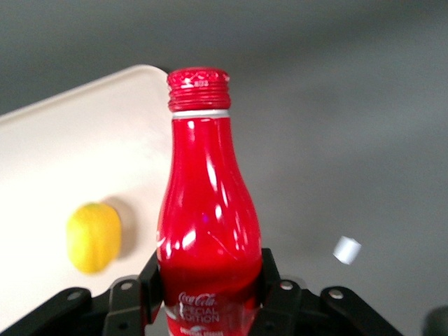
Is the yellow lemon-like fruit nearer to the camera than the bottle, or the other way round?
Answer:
The bottle.
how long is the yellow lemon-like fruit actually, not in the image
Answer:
around 72 mm
